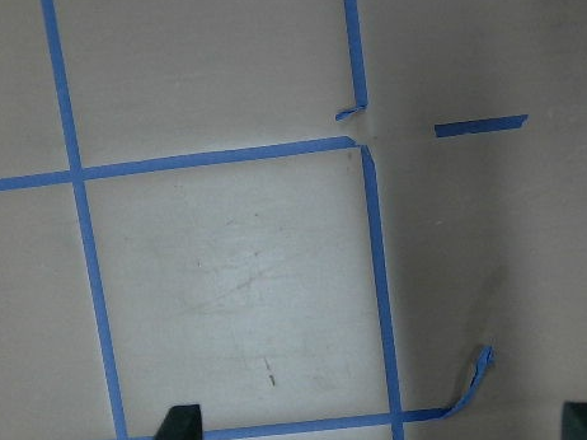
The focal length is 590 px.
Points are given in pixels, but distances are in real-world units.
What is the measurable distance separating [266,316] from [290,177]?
0.398ft

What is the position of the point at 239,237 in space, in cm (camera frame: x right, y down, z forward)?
(-4.5, 1.4, 50.1)

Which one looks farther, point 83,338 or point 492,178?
point 83,338

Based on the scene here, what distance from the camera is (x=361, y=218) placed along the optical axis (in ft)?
1.596

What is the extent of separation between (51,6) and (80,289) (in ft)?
0.773

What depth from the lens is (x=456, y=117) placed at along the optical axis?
464 millimetres

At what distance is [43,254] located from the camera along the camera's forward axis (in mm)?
523

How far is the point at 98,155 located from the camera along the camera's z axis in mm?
503

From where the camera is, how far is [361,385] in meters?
0.512

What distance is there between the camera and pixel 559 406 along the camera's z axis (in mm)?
495

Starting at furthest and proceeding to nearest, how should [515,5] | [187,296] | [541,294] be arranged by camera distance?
[187,296]
[541,294]
[515,5]

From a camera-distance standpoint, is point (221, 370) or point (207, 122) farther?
point (221, 370)

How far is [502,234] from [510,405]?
0.491 ft

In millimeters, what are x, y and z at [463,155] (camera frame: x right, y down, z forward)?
(138, -52, 468)

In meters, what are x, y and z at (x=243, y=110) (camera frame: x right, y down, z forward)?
(-0.041, -0.090, 0.482)

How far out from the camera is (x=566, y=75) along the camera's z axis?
1.470 ft

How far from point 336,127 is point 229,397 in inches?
9.93

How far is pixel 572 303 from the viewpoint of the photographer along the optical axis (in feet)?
1.568

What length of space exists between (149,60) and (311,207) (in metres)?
0.179

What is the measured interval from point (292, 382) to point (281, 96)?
245mm

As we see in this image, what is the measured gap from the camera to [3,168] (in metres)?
0.514

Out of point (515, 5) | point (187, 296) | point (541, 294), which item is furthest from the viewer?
point (187, 296)

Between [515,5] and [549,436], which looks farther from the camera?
[549,436]
